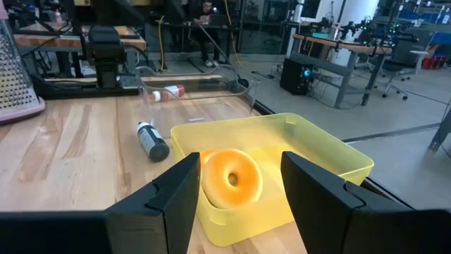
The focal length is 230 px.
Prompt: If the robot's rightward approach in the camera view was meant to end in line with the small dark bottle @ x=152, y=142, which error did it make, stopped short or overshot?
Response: overshot

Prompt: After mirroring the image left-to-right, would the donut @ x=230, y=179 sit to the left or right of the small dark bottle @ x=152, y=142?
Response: left

